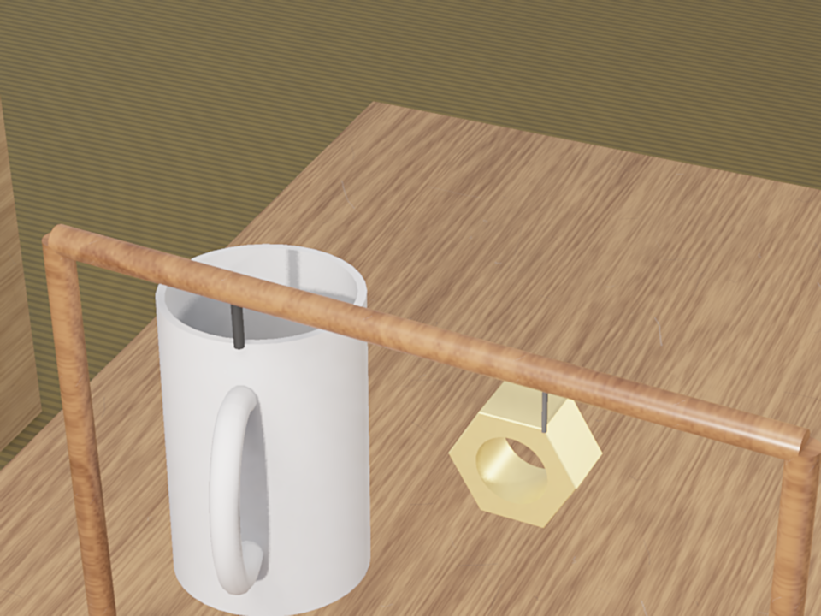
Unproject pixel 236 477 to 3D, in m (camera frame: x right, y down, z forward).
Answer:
(-0.056, 0.055, 0.696)

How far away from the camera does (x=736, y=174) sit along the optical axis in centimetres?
163.5

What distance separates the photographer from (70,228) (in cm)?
72.0

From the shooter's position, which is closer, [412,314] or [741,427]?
[741,427]

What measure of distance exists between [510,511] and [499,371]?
0.06 meters

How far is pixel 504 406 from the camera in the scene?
674 mm

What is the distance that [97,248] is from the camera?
71.2 cm

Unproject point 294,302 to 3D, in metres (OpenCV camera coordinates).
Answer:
(-0.037, -0.002, 0.682)

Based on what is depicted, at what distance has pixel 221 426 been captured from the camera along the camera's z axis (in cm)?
69.7

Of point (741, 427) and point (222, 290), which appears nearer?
point (741, 427)

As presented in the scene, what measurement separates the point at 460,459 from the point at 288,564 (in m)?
0.10

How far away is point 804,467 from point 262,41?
8.849 ft

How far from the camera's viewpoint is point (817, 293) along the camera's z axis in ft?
4.90

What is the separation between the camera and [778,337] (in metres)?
1.45

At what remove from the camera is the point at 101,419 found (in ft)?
4.53

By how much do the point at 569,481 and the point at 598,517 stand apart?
627 millimetres

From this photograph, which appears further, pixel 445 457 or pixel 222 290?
pixel 445 457
